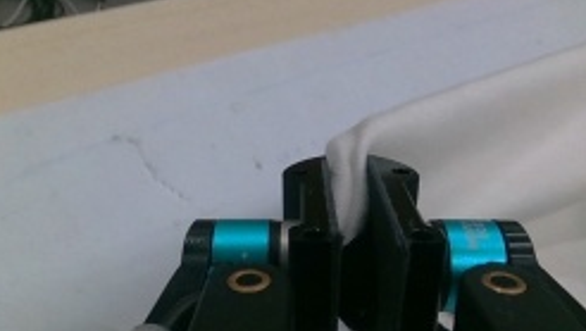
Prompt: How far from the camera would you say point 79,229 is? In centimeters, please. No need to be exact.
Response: Maybe 19cm.

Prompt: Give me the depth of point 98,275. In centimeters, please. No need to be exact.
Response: Depth: 18cm.

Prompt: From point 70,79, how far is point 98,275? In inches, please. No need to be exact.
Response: It comes to 5in.

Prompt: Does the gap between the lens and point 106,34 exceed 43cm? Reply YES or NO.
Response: NO

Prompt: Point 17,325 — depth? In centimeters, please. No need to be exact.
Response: Around 16cm.

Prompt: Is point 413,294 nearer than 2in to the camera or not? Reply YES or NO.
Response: NO

